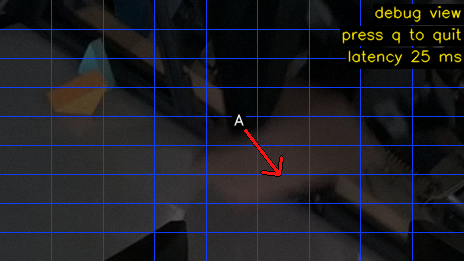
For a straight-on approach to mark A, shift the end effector 0.2 centimetres to the left and 1.0 centimetres up.
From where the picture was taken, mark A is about 12.8 centimetres away.
